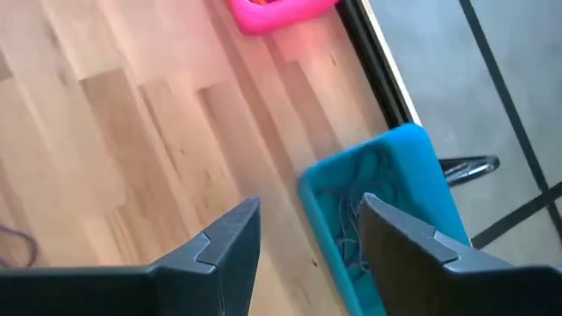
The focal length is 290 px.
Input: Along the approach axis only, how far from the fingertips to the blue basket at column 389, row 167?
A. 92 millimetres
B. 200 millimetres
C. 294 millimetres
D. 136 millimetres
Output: B
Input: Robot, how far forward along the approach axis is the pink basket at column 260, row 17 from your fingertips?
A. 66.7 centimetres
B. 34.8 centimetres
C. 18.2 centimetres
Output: C
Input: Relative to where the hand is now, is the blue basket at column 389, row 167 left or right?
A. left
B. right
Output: B
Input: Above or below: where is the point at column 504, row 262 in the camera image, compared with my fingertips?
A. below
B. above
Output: A
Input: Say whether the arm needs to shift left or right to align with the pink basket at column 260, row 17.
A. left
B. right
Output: A
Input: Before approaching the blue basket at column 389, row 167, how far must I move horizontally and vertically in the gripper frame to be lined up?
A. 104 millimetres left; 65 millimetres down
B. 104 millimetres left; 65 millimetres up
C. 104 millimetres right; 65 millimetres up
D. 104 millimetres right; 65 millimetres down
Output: D
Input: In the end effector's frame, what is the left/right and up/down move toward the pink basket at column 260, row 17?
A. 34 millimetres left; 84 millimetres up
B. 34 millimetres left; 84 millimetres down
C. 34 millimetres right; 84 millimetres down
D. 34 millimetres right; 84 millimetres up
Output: A
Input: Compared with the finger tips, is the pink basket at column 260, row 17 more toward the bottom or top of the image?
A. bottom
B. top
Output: B
